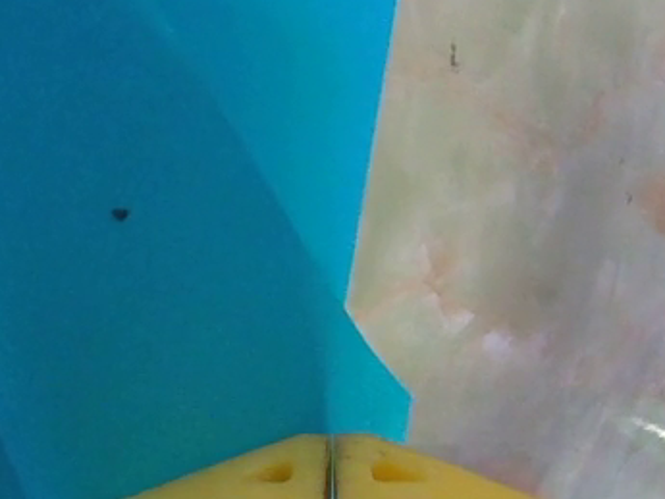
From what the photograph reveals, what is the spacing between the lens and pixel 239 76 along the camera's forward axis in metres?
0.09

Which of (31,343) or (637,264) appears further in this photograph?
(637,264)

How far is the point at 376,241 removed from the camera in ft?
0.41

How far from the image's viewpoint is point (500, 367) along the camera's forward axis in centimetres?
17.9

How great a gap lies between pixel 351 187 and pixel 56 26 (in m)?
0.05

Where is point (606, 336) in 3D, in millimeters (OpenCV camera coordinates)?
(82, 26, 231)

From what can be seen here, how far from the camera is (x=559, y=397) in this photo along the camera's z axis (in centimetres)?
21.5

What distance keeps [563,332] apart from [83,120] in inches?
6.24

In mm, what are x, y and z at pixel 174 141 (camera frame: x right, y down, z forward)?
(-18, -12, 84)

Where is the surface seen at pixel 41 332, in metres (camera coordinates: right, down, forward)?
(-0.030, 0.009, 0.080)

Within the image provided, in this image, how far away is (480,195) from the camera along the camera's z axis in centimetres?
14.9

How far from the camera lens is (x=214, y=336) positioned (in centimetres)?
9.7

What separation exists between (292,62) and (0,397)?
1.99 inches

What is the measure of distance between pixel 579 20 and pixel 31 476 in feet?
0.45

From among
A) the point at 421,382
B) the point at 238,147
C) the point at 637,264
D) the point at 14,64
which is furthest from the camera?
the point at 637,264

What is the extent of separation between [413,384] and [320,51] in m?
0.08

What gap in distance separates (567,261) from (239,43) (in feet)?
0.42

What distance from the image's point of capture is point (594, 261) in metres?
0.20

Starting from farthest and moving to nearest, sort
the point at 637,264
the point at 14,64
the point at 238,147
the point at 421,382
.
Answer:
1. the point at 637,264
2. the point at 421,382
3. the point at 238,147
4. the point at 14,64

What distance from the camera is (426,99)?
4.94 inches

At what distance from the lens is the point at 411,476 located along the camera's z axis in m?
0.08

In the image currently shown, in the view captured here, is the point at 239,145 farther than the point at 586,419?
No
